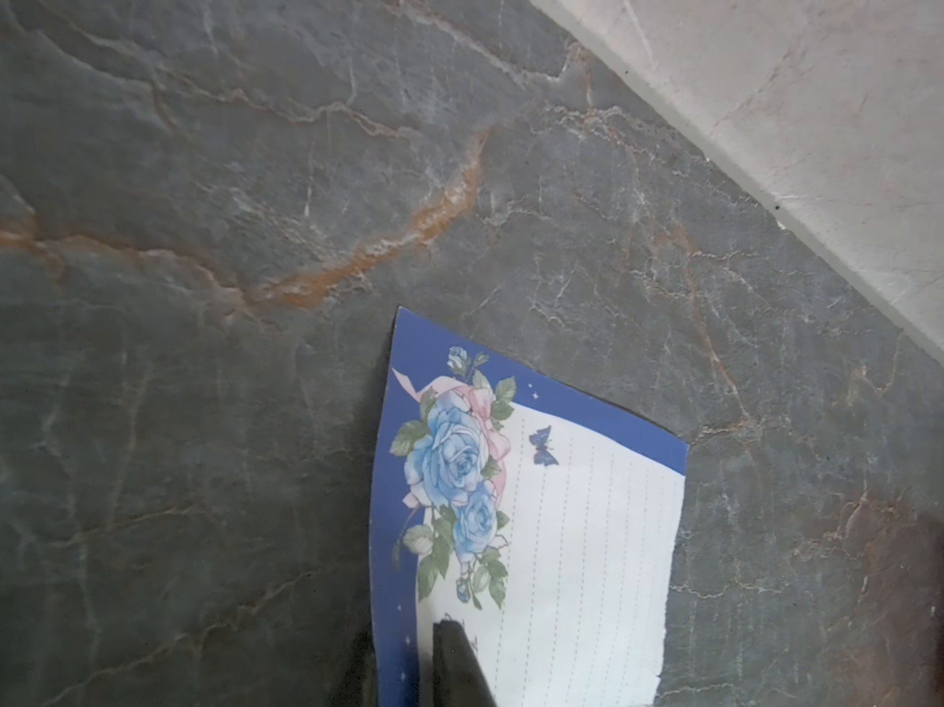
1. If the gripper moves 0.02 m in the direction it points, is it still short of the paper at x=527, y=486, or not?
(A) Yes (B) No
A
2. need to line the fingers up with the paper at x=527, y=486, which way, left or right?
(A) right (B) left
A
